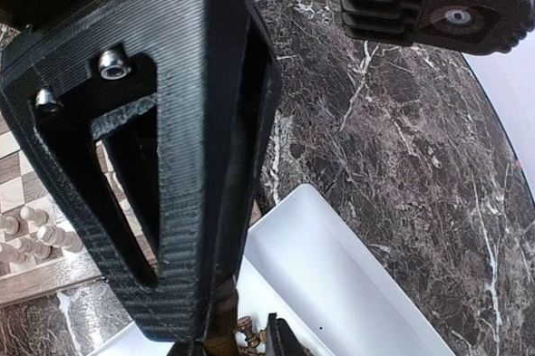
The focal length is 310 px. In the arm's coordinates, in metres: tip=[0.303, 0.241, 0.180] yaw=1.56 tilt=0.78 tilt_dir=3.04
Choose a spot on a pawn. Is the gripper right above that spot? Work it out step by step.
Pawn: at (7, 224)
Going straight down, the gripper lands at: (220, 298)
Error right in the picture ≈ -0.196 m
Error up in the picture ≈ 0.050 m
Picture right, in the arm's axes = (cos(yaw), sin(yaw)) = (cos(1.56), sin(1.56)) = (0.011, 1.000)
Picture up, in the arm's axes = (-sin(yaw), cos(yaw)) = (-1.000, 0.011)
Move = error right × picture right + error up × picture up = -0.196 × (0.011, 1.000) + 0.050 × (-1.000, 0.011) = (-0.052, -0.195) m
Target = tip + move = (0.303, 0.241) + (-0.052, -0.195) = (0.251, 0.046) m
Distance to move = √((-0.052)² + (-0.195)²) = 0.202 m
Lined up (within 0.02 m)? 0.202 ≥ 0.02, so no
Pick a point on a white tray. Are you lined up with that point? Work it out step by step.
White tray: at (308, 271)
Going straight down, the gripper lands at: (220, 298)
Error right in the picture ≈ 0.079 m
Error up in the picture ≈ 0.023 m
Picture right, in the arm's axes = (cos(yaw), sin(yaw)) = (cos(1.56), sin(1.56)) = (0.011, 1.000)
Picture up, in the arm's axes = (-sin(yaw), cos(yaw)) = (-1.000, 0.011)
Move = error right × picture right + error up × picture up = 0.079 × (0.011, 1.000) + 0.023 × (-1.000, 0.011) = (-0.022, 0.079) m
Target = tip + move = (0.303, 0.241) + (-0.022, 0.079) = (0.281, 0.320) m
Distance to move = √((-0.022)² + 0.079²) = 0.082 m
Lined up (within 0.02 m)? 0.082 ≥ 0.02, so no
